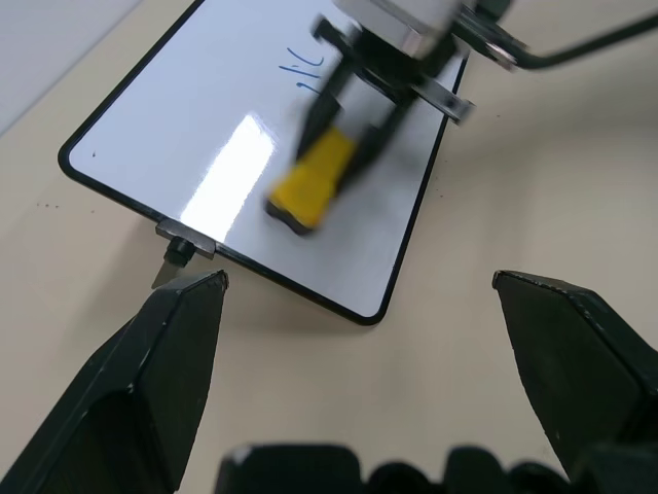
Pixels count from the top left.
proximity winner the spot at pixel [638, 406] vs the spot at pixel [223, 109]	spot at pixel [638, 406]
line length the thin blue drawings at [306, 72] to the spot at pixel [266, 166] (inches)	2.8
the spot at pixel [477, 16] ↔ the spot at pixel [638, 406] distance (inches)	6.1
distance from camera to the thin blue drawings at [306, 72] (inches)	9.3
depth excess of the spot at pixel [156, 58] over the spot at pixel [173, 434] (inches)	5.4
closest to lens, the spot at pixel [541, 347] or the spot at pixel [477, 16]	spot at pixel [541, 347]
measured depth of the spot at pixel [266, 166] (inches)	8.1
the spot at pixel [173, 434] to the spot at pixel [541, 347] straight line (inches)	2.8
